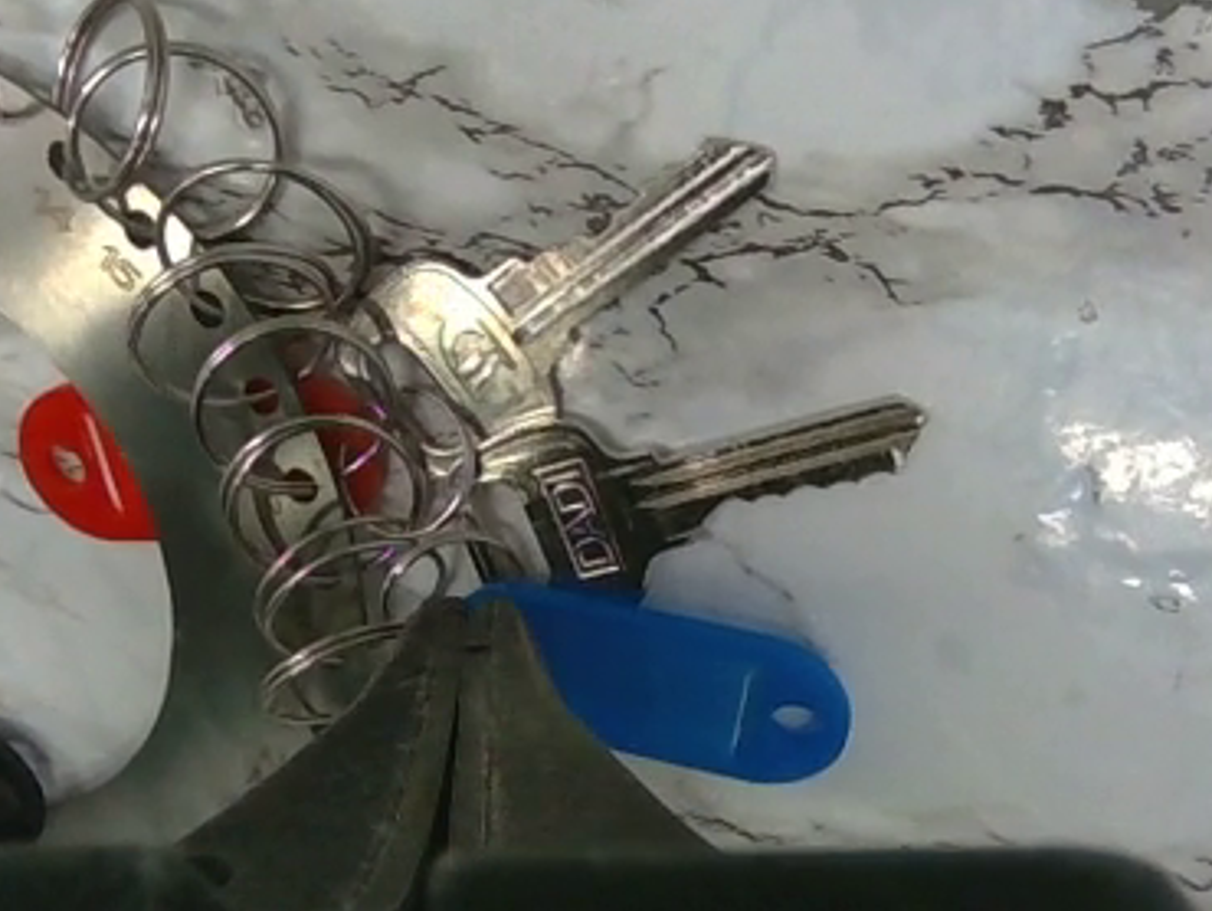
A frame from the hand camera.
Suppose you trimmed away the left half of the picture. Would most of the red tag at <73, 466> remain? no
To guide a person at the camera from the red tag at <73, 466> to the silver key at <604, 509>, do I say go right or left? right
